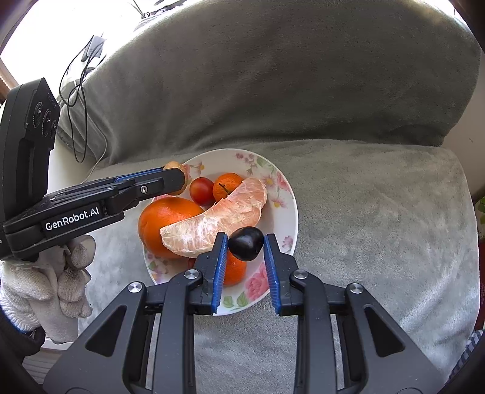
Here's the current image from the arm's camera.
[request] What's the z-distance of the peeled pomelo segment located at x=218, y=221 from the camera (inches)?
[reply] 5.8in.
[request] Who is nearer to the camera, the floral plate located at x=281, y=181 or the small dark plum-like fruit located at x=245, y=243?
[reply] The small dark plum-like fruit.
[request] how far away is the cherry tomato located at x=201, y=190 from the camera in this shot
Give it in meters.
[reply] 0.203m.
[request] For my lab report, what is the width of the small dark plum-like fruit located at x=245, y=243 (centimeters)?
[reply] 2.3cm.
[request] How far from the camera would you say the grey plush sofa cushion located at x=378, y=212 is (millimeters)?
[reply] 155mm.
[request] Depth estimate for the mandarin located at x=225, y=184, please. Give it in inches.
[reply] 7.2in.
